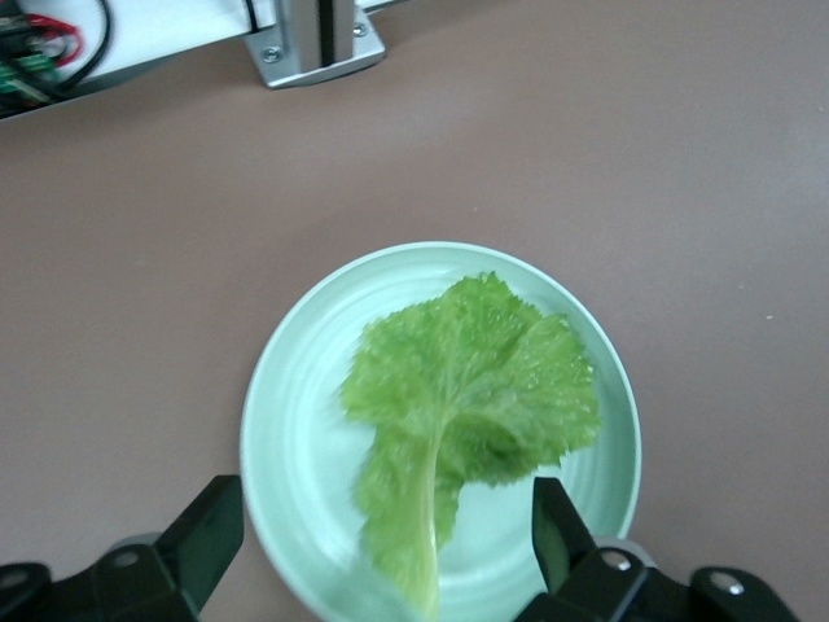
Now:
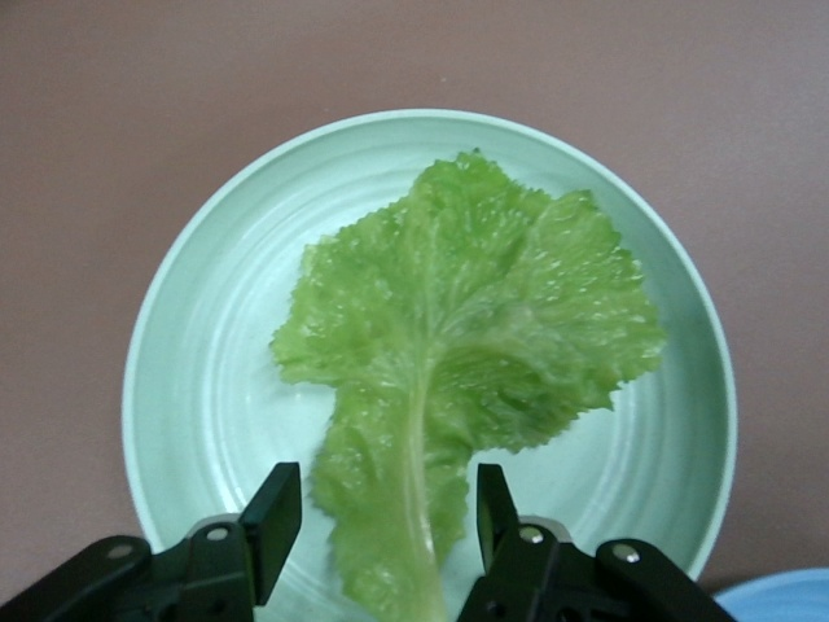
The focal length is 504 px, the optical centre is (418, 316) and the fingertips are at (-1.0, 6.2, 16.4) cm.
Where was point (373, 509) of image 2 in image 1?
[396, 514]
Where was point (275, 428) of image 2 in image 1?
[331, 449]
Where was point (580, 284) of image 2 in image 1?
[551, 379]
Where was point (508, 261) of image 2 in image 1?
[504, 355]
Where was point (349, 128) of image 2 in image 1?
[409, 250]
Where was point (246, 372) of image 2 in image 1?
[317, 407]
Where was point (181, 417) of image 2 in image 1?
[274, 434]
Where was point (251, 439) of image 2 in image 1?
[315, 455]
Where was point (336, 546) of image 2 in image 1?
[366, 535]
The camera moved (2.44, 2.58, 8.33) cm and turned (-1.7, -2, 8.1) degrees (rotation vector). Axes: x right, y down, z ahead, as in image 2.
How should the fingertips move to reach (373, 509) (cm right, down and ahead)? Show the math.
In image 1: (396, 514)
Lens distortion: small
With the camera's turn undone = (396, 514) rotated by (1.7, 2, -8.1) degrees = (440, 497)
Shift in x = 440 - 373 = 67 px
Pixels from centre = 440 - 418 = 22 px
Depth = (focal length * move right - pixels from centre * move ahead) / shift = (504 * 2.44 - 22 * 8.33) / 67 = (1229.76 - 183.26) / 67 = 1046.5 / 67 = 15.6 cm
Right of the camera = (x - centre x) * depth / focal length = (373 - 418) * 15.6 / 504 = -1.4 cm
Down from the camera = (y - centre y) * depth / focal length = (509 - 316) * 15.6 / 504 = 6.0 cm
Offset = (right, down, depth) - fingertips = (-1.4, 6.0, 15.6) - (-1.0, 6.2, 16.4) = (-0.4, -0.2, -0.8) cm
Is that point where the fingertips would close? yes
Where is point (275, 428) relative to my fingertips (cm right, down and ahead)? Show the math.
In image 1: (331, 449)
Lens distortion: small
With the camera's turn undone = (331, 449) rotated by (1.7, 2, -8.1) degrees = (368, 442)
Shift in x = 368 - 275 = 93 px
Pixels from centre = 368 - 418 = -50 px
Depth = (focal length * move right - pixels from centre * move ahead) / shift = (504 * 2.44 - (-50) * 8.33) / 93 = (1229.76 - (-416.5)) / 93 = 1646.26 / 93 = 17.7 cm
Right of the camera = (x - centre x) * depth / focal length = (275 - 418) * 17.7 / 504 = -5.0 cm
Down from the camera = (y - centre y) * depth / focal length = (428 - 316) * 17.7 / 504 = 3.9 cm
Offset = (right, down, depth) - fingertips = (-5.0, 3.9, 17.7) - (-1.0, 6.2, 16.4) = (-4.0, -2.3, 1.3) cm
Is that point where the fingertips would close? no
